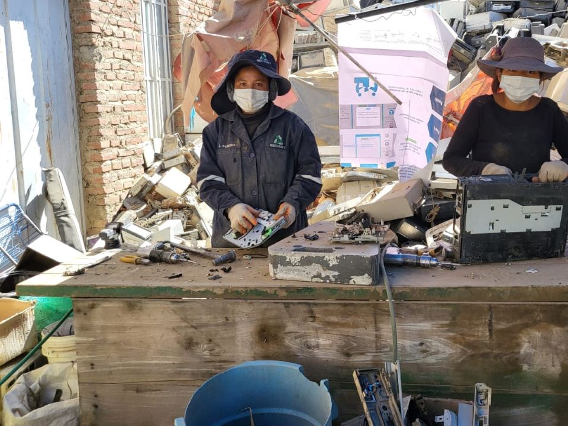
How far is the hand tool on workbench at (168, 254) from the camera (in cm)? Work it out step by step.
Endpoints: (136, 251), (193, 262)
Actual size ≈ 24.8 cm
Size in pixels = √((193 − 136)² + (262 − 251)²) = 58 px
Focal length ≈ 580 px
Distance from the camera = focal length × actual size ÷ size in pixels = 580 × 24.8 ÷ 58 = 248.0 cm
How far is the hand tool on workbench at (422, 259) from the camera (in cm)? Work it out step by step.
Endpoints: (382, 259), (457, 264)
Actual size ≈ 30.1 cm
Size in pixels = √((457 − 382)² + (264 − 259)²) = 75 px
Distance from the camera = focal length × actual size ÷ size in pixels = 580 × 30.1 ÷ 75 = 232.8 cm
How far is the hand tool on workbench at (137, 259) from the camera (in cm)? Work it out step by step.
Endpoints: (119, 257), (150, 262)
Actual size ≈ 13.4 cm
Size in pixels = √((150 − 119)² + (262 − 257)²) = 31 px
Distance from the camera = focal length × actual size ÷ size in pixels = 580 × 13.4 ÷ 31 = 250.7 cm
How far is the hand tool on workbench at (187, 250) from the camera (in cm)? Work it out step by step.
Endpoints: (163, 242), (217, 257)
Actual size ≈ 25.0 cm
Size in pixels = √((217 − 163)² + (257 − 242)²) = 56 px
Distance from the camera = focal length × actual size ÷ size in pixels = 580 × 25.0 ÷ 56 = 258.9 cm
